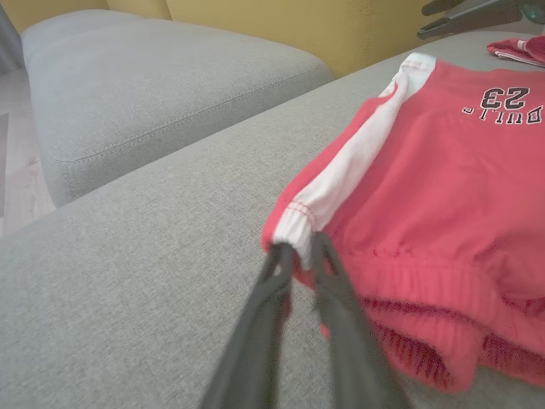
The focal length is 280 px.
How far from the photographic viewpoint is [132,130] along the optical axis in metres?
0.44

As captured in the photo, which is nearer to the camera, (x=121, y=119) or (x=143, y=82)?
(x=121, y=119)

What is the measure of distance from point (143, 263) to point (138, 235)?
0.03 m

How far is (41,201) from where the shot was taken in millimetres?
992

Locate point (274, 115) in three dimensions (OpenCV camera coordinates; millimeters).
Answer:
(2, -100, 313)

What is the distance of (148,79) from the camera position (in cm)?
53.0

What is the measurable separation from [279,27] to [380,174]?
2.369 ft

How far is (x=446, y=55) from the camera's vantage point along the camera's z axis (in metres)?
0.38

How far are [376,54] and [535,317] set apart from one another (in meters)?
0.63

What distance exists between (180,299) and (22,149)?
5.313ft

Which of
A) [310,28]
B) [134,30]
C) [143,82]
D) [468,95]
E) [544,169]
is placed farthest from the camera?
[134,30]

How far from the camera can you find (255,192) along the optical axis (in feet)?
0.70

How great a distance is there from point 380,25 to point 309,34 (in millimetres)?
171

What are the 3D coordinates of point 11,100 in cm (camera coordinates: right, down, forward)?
(-172.9, -69.2, 190.6)

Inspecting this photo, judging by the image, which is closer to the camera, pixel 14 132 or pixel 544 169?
pixel 544 169

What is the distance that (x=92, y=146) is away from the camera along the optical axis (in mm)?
426

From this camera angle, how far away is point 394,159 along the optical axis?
16.5cm

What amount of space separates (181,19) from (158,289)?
136.9cm

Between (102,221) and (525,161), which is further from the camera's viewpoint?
(102,221)

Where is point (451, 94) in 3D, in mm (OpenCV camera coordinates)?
(161, -99, 231)

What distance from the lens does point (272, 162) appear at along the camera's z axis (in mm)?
239

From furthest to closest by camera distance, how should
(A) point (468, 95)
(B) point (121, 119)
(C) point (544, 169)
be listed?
(B) point (121, 119)
(A) point (468, 95)
(C) point (544, 169)

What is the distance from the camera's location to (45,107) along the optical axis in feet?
1.85
